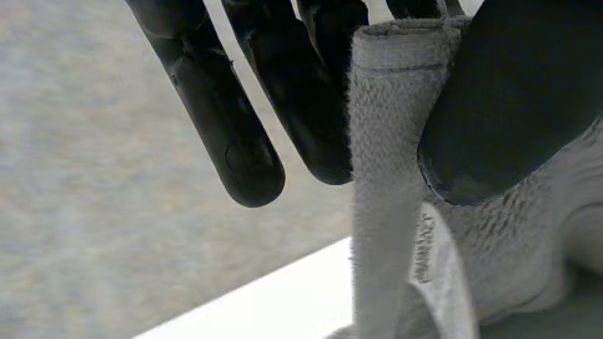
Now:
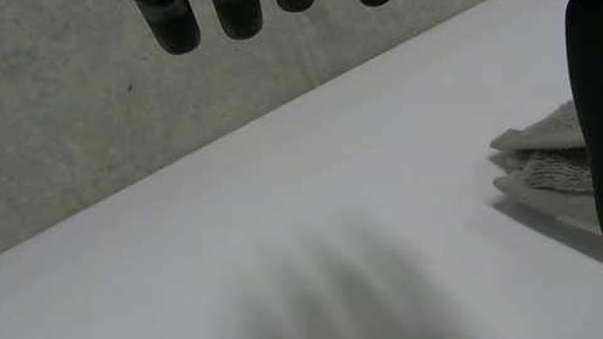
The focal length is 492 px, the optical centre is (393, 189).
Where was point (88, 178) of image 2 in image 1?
[212, 276]
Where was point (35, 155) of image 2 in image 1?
[175, 254]
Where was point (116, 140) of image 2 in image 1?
[240, 245]
